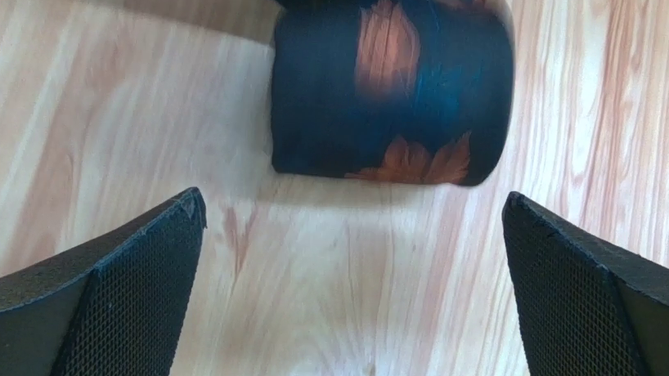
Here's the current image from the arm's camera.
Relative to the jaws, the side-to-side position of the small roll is 0.011m to the right.
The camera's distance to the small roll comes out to 0.143m.
